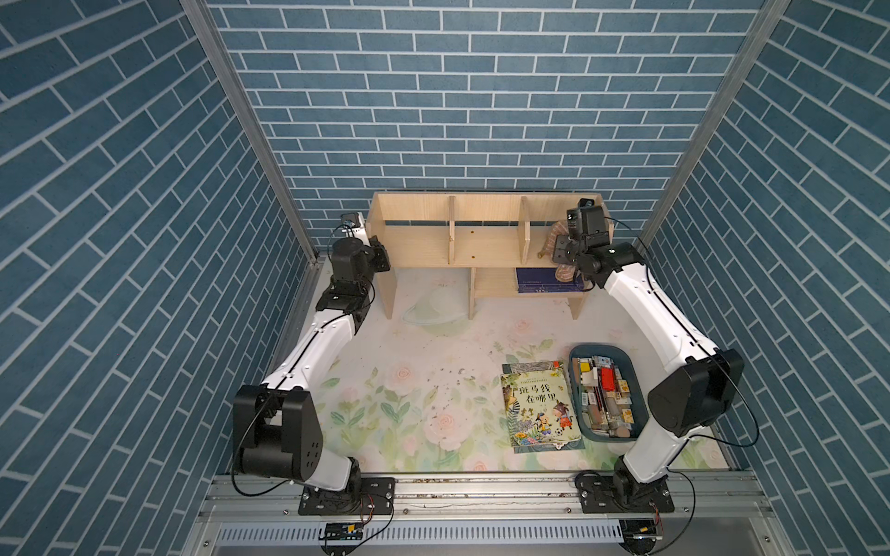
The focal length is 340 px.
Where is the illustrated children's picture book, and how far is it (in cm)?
(543, 418), 85.0 cm
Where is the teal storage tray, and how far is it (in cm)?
(611, 401), 86.6 cm
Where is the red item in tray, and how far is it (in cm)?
(607, 379), 90.3 cm
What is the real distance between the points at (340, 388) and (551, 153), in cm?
87.4
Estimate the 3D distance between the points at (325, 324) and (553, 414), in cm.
60.3
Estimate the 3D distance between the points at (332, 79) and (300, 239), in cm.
55.3
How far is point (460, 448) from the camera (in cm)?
81.7
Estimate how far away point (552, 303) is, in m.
1.097
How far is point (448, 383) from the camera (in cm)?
92.5
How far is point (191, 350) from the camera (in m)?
0.705
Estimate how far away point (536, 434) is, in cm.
83.0
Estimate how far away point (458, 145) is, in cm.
95.3
